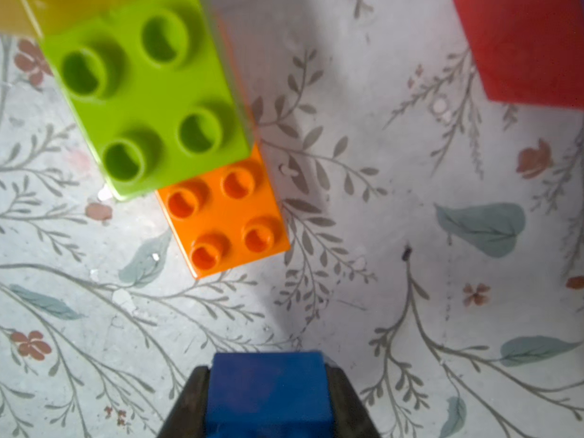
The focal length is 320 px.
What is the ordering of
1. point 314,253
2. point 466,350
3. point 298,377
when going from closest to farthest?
1. point 298,377
2. point 314,253
3. point 466,350

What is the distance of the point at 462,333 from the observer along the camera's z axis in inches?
5.32

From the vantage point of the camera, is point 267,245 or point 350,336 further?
point 350,336

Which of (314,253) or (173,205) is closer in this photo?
(173,205)

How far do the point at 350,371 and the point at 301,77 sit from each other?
11.1 centimetres

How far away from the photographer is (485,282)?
12.7cm

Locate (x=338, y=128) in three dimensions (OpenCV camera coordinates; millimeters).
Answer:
(15, -27, 103)

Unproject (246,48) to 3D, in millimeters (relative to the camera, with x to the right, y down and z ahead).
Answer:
(-14, -47, 92)

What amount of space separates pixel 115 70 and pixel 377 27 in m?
0.074

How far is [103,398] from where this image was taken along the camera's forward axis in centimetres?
13.8

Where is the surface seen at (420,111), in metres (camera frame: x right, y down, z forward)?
(0.040, -0.032, 0.103)

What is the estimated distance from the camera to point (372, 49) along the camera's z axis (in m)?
0.095

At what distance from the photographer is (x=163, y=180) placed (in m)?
0.064

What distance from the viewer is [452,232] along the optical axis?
0.389 feet

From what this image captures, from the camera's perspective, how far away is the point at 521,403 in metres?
0.151

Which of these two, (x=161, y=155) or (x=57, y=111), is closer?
(x=161, y=155)

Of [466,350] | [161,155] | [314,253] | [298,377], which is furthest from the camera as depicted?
[466,350]

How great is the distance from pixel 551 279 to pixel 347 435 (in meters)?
0.105

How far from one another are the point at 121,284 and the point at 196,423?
6.6cm

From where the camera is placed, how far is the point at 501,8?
0.077 metres

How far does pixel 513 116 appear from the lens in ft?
0.346

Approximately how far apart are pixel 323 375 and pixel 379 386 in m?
0.070

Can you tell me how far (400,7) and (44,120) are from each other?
114mm
